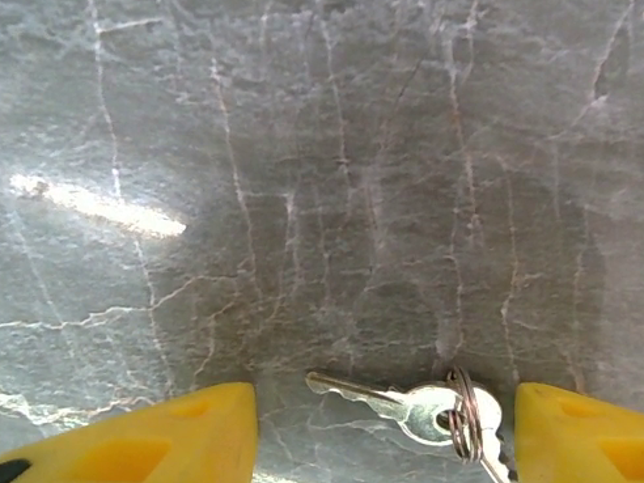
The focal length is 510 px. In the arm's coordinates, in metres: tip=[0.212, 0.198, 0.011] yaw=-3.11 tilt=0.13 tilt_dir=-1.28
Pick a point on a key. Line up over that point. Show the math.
Key: at (414, 409)
Spot straight below the gripper: (385, 406)
Offset right in the image ~ 0.006 m
Offset up in the image ~ 0.000 m
Image right, in the arm's axes = (cos(yaw), sin(yaw)) = (cos(-3.11), sin(-3.11)) = (-1.000, -0.032)
Image up, in the arm's axes = (-sin(yaw), cos(yaw)) = (0.032, -1.000)
Move = offset right * image right + offset up * image up = 0.006 * (-1.000, -0.032) + 0.000 * (0.032, -1.000) = (-0.006, 0.000) m
New position = tip + move = (0.212, 0.198) + (-0.006, 0.000) = (0.206, 0.198) m
Distance to move = sqrt((-0.006)**2 + 0.000**2) = 0.006 m
Lined up before the move (within 0.02 m)? 0.006 < 0.02, so yes
